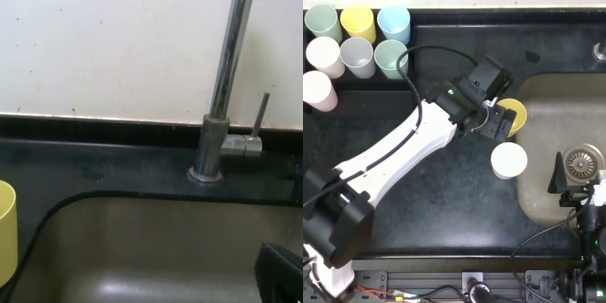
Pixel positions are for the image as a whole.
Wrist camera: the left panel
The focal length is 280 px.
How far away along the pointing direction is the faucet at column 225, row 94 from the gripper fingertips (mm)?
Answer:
Still 281 millimetres.
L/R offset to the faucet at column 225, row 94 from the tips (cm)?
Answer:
My estimate is 11.3 centimetres right.
